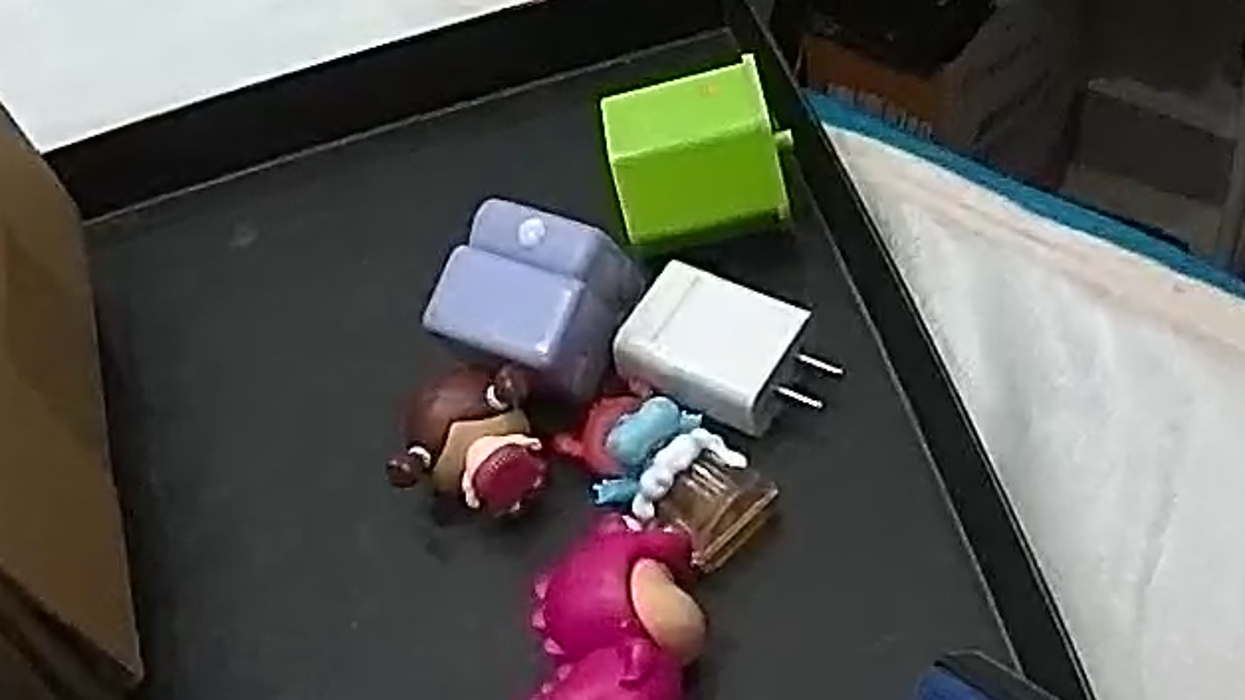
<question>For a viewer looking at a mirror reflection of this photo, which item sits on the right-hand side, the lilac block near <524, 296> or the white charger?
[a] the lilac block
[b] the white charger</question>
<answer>a</answer>
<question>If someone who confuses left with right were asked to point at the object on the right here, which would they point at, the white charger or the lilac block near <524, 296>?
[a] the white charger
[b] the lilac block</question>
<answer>b</answer>
